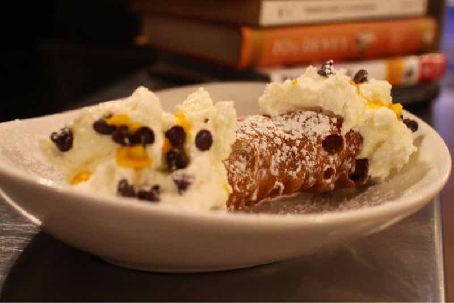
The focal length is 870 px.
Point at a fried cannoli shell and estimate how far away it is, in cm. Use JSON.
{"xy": [292, 156], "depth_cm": 36.0}
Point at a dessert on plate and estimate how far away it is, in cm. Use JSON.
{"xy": [239, 149], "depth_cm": 34.5}
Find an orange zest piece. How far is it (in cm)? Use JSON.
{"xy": [133, 157], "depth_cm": 30.5}
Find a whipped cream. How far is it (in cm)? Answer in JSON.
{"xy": [149, 157], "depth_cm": 30.5}
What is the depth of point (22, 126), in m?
0.377
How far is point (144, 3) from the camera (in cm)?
70.6
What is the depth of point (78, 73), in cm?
86.9
